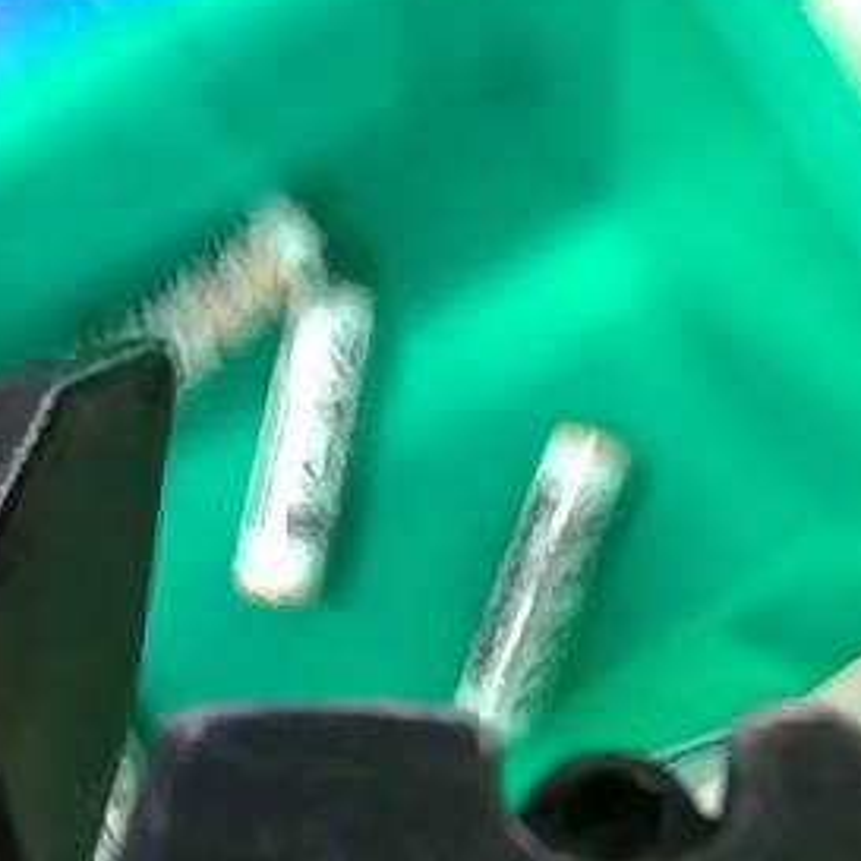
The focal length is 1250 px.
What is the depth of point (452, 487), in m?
0.197
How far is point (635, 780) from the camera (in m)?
0.053
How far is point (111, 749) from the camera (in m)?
0.081
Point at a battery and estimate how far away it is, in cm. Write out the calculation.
Pixel: (575, 493)
Opposite edges: (502, 562), (585, 592)
Apparent size = sqrt((585 - 502)**2 + (592 - 562)**2) = 88 px
Physical size ~ 1.4 cm
Depth = focal length * physical size / apparent size = 1250 * 1.4 / 88 = 19.9 cm
